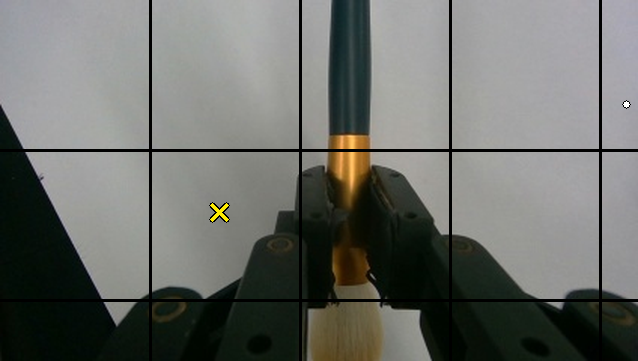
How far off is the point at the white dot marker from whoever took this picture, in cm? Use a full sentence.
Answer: The estimated depth of the point at the white dot marker from the camera is 15.5 cm.
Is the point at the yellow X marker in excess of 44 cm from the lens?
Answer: no
